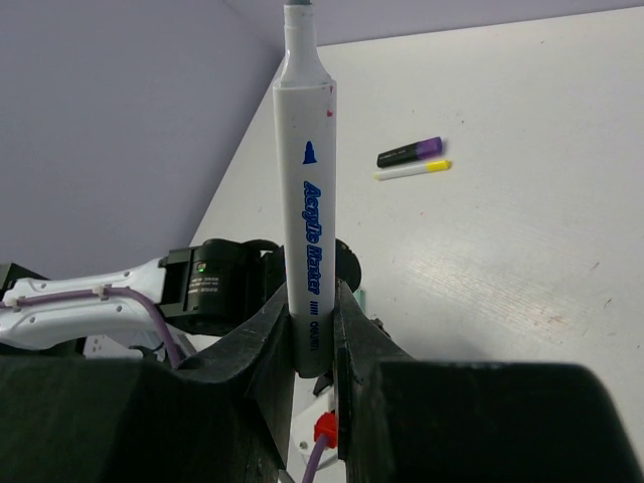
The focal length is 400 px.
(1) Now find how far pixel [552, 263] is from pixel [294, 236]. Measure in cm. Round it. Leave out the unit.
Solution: 39
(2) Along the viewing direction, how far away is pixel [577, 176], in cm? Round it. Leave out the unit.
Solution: 42
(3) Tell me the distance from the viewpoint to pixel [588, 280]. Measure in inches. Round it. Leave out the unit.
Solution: 15
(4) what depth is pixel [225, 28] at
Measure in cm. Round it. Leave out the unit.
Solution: 92
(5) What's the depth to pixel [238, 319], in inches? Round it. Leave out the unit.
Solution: 14
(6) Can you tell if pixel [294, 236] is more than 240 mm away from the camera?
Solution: no
